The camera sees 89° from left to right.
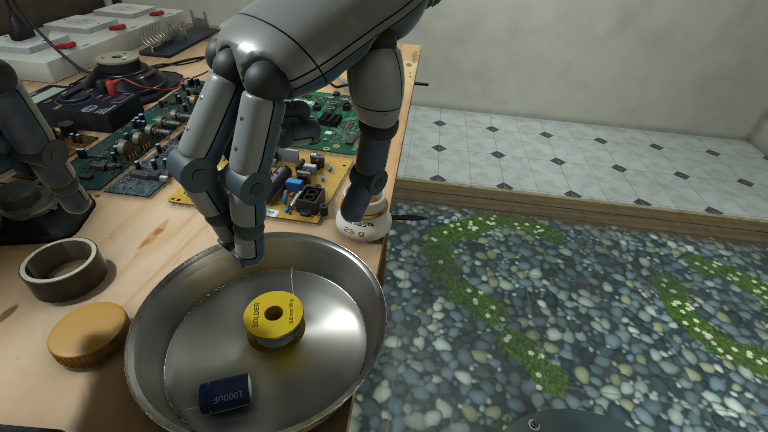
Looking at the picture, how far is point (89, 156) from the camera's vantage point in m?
0.432

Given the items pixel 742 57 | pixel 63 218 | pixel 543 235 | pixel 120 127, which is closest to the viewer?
pixel 63 218

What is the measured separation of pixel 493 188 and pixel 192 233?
155.0cm

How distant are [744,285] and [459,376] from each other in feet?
3.665

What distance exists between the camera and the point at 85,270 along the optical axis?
0.943 feet

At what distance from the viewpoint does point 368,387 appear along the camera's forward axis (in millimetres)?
997

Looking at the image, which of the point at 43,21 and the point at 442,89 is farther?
the point at 442,89

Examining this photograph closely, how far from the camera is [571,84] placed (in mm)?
2237

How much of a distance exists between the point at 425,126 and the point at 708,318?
4.921 ft

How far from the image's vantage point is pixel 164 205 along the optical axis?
381 mm

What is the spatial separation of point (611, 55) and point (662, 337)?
1602 millimetres

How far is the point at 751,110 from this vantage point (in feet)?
7.217

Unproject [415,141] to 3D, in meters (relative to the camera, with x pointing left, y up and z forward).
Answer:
(-0.165, 0.391, 2.061)

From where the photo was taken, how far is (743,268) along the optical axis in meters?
1.433

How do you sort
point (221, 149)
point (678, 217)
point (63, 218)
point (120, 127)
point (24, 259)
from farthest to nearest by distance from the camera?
point (678, 217) > point (120, 127) > point (63, 218) > point (24, 259) > point (221, 149)

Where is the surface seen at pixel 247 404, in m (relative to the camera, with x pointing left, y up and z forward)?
(0.075, -0.104, 0.216)

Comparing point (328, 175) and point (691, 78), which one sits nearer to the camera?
point (328, 175)

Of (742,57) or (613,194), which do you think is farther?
(742,57)

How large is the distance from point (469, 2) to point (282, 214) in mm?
2085

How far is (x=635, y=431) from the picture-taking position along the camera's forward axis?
2.966ft

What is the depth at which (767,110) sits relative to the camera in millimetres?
2189

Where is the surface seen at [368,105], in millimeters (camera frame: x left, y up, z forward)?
(8, 54, 191)

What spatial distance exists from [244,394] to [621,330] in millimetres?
1275
